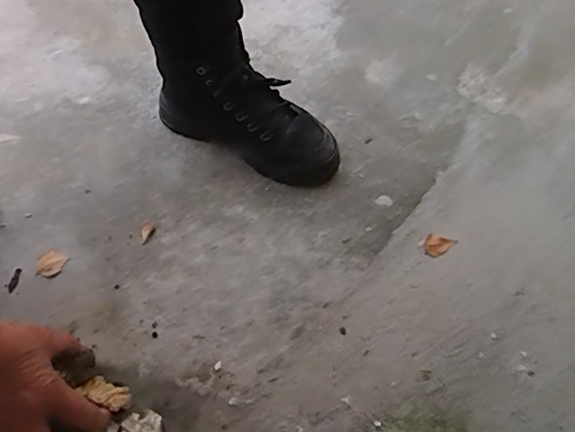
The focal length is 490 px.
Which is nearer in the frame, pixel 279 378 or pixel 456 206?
pixel 279 378

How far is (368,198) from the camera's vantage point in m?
0.588

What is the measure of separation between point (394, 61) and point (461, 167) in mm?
203

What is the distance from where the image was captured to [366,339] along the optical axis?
50.0cm

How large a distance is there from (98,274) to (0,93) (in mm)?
373

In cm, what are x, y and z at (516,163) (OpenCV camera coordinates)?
(27.7, -6.3, 59.4)

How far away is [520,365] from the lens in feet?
1.563

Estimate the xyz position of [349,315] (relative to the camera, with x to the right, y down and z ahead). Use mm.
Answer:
(65, 103, 513)

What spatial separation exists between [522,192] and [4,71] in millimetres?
756

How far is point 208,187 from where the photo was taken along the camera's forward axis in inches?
24.04

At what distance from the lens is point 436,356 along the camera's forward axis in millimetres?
488

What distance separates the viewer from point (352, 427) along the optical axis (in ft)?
1.507

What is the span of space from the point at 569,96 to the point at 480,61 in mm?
125

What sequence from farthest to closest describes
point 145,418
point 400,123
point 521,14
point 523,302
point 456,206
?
point 521,14 > point 400,123 > point 456,206 > point 523,302 > point 145,418

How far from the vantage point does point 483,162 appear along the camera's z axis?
1.969ft

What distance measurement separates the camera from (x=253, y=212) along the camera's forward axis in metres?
0.589

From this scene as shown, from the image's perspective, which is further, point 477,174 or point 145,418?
point 477,174

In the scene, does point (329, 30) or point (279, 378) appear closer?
point (279, 378)

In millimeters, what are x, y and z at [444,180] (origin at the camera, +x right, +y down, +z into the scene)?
(190, -43, 594)

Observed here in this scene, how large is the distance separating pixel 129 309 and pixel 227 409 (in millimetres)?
153

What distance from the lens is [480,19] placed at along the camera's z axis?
2.430ft

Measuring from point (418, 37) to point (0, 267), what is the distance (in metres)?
0.638

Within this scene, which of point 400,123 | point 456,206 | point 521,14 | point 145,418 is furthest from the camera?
point 521,14
